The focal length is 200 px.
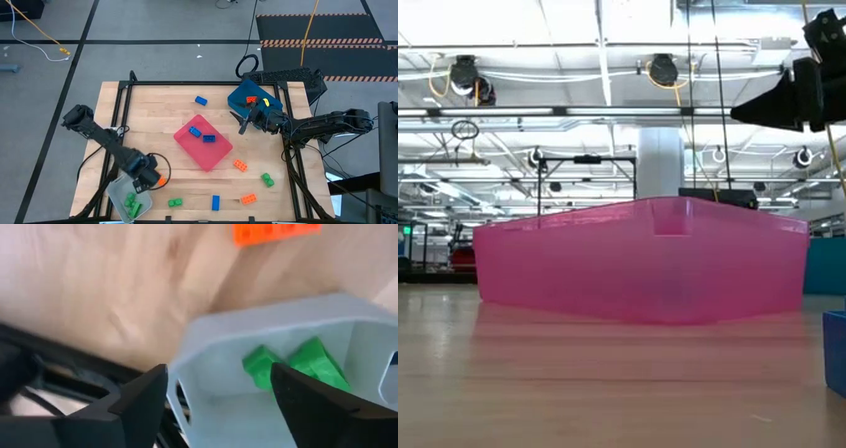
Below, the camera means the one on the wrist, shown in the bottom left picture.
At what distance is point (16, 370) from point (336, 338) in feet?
1.13

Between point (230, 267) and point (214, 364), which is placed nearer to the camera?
point (230, 267)

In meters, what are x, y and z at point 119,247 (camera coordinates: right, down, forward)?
(-0.072, -0.081, 0.178)

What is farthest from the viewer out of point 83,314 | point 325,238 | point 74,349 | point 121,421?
point 74,349

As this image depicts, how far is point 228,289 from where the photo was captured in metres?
0.20

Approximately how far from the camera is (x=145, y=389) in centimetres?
7.4

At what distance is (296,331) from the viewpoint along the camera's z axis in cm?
22.3

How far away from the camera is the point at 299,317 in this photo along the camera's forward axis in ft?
0.56

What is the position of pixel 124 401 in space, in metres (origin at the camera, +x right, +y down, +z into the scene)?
(-0.025, 0.020, 0.064)

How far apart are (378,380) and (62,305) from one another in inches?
12.79

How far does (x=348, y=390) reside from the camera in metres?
0.22

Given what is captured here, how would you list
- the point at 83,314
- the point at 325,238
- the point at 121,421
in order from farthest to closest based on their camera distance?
the point at 83,314 → the point at 325,238 → the point at 121,421

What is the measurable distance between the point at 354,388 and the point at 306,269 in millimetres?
149

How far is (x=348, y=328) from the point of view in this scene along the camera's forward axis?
0.22 metres

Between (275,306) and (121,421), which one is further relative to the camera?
(275,306)

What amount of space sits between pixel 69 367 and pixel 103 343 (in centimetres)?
4.7

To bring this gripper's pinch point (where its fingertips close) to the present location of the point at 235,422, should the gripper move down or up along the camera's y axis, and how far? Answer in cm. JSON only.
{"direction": "down", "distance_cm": 7.8}

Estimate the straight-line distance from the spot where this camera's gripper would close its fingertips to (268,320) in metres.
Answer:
0.09

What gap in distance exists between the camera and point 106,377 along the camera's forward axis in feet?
0.77

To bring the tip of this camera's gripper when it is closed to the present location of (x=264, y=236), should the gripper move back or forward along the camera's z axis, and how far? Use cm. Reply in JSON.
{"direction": "forward", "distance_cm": 4.4}

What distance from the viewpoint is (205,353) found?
0.797 ft

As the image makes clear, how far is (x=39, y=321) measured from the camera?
22.0 cm

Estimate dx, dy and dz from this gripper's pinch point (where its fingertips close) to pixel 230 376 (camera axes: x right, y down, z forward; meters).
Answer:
(0.027, 0.029, 0.145)

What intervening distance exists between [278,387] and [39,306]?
0.798ft

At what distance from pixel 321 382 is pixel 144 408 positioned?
0.224 feet

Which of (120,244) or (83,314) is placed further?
(83,314)

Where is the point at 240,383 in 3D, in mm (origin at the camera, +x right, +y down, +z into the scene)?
(51, 58, 258)
